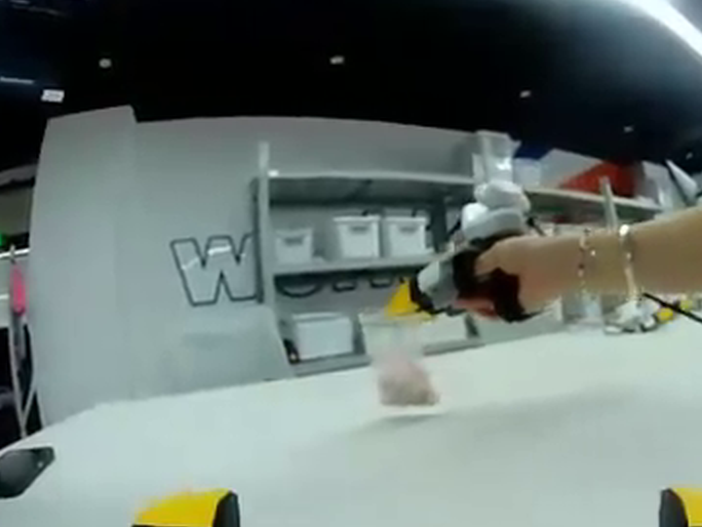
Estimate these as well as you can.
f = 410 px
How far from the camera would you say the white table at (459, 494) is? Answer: About 22 cm
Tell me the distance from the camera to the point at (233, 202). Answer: About 292 cm
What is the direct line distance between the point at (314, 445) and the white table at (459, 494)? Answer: About 21 cm
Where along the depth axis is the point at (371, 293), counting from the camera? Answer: About 308 cm
